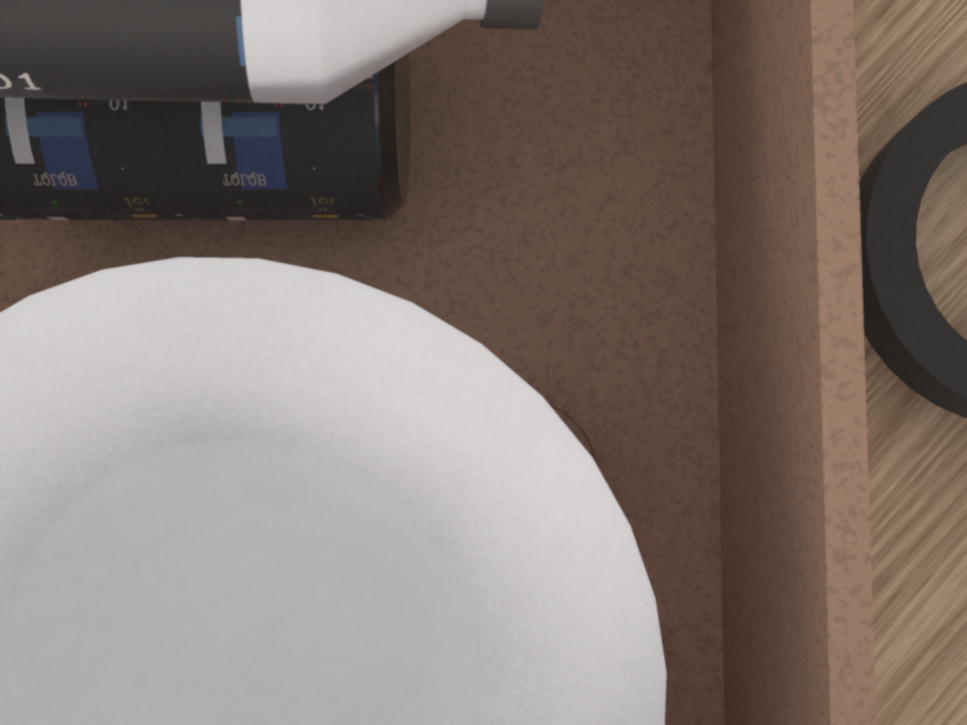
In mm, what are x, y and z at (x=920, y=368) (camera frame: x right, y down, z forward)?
(126, 2, 352)

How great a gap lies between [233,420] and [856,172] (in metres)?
0.144

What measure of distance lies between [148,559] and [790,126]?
176 mm

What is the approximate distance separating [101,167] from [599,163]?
0.485 feet

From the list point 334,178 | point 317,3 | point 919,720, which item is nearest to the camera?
point 317,3

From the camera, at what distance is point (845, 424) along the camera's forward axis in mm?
252

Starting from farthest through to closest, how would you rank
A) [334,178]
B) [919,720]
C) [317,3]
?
[919,720], [334,178], [317,3]

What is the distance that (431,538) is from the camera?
27.2cm

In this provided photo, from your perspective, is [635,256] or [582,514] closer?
[582,514]

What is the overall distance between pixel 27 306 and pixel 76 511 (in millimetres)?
49

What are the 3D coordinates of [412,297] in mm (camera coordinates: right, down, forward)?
(-22, -20, 374)

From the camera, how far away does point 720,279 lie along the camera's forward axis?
0.366 metres

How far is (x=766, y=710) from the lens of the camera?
0.303 metres

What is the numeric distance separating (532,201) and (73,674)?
190 millimetres

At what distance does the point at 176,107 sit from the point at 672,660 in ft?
0.689

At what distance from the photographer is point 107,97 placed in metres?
0.280

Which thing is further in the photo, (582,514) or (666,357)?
(666,357)

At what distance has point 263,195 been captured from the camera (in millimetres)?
331

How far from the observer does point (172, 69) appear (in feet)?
0.875

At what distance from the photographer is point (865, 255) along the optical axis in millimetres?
355

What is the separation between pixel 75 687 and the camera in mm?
281

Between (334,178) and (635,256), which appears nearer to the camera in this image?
(334,178)

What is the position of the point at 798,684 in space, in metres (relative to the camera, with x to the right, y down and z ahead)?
(0.070, 0.071, 0.271)
